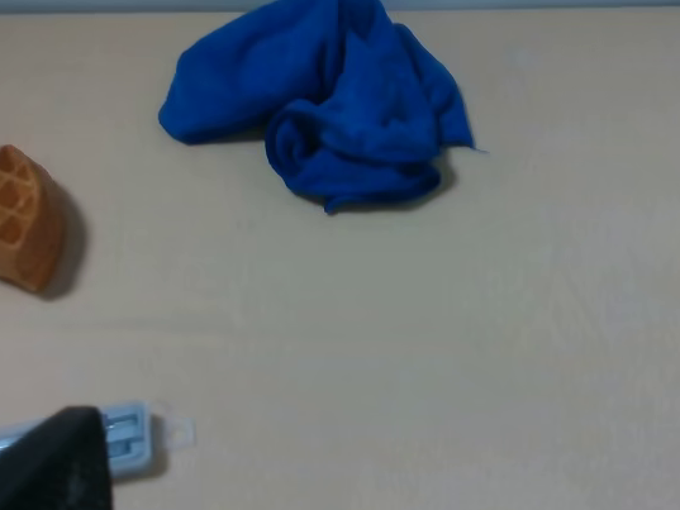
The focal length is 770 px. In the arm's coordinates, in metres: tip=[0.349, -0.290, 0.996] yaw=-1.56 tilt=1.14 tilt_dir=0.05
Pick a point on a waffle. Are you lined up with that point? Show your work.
Waffle: pixel (15, 218)
Going straight down, the gripper lands: below the image
Offset right in the image: about -0.223 m
Offset up in the image: about 0.269 m
Image right, in the arm's axes = (cos(yaw), sin(yaw)) = (cos(-1.56), sin(-1.56)) = (0.011, -1.000)
Image up, in the arm's axes = (-sin(yaw), cos(yaw)) = (1.000, 0.011)
Move = offset right * image right + offset up * image up = -0.223 * (0.011, -1.000) + 0.269 * (1.000, 0.011) = (0.267, 0.226) m
Target = tip + move = (0.349, -0.290) + (0.267, 0.226) = (0.616, -0.064) m
Distance to move = sqrt(0.267^2 + 0.226^2) = 0.350 m
Lined up (within 0.02 m)? 0.350 >= 0.02, so no
